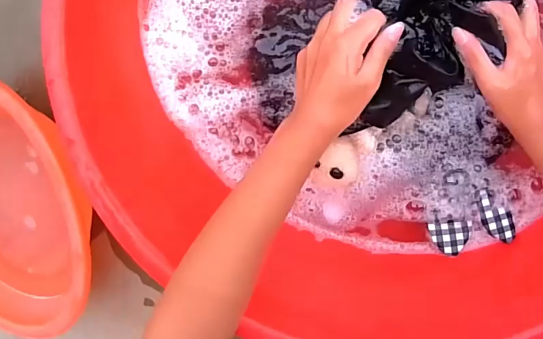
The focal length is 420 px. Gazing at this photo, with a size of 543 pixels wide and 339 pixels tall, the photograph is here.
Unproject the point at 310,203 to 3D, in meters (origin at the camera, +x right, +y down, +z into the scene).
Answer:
(0.041, 0.036, 0.440)

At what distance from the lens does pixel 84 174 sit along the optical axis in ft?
1.033

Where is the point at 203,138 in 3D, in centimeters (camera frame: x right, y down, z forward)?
(-7.0, -3.2, 42.5)

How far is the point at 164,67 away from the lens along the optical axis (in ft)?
1.253

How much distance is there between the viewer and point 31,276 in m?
0.528

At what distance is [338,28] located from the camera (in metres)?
0.329

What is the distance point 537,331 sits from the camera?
290 millimetres

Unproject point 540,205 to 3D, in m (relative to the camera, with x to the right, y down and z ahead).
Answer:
(0.279, 0.034, 0.371)

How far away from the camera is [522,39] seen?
0.291 m

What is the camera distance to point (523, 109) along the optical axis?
308 millimetres

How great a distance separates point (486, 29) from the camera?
0.296 meters

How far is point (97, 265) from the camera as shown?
609mm

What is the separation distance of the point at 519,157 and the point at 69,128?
40.6 cm
